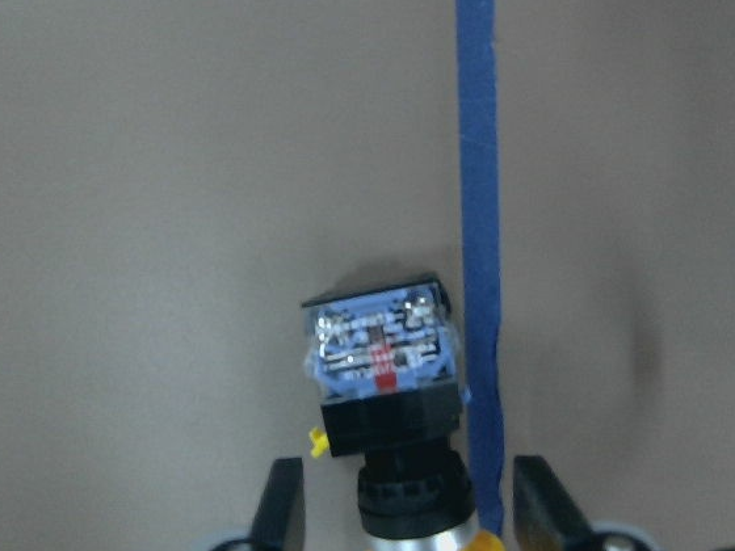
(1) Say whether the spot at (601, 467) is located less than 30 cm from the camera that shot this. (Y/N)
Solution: Y
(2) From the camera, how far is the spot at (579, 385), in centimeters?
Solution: approximately 16.5 cm
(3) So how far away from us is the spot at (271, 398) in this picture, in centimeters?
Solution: approximately 17.4 cm
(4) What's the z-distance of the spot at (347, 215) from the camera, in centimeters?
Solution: approximately 16.6 cm
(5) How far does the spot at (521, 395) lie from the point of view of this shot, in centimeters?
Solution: approximately 16.7 cm
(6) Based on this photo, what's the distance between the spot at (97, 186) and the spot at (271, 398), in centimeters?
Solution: approximately 7.8 cm
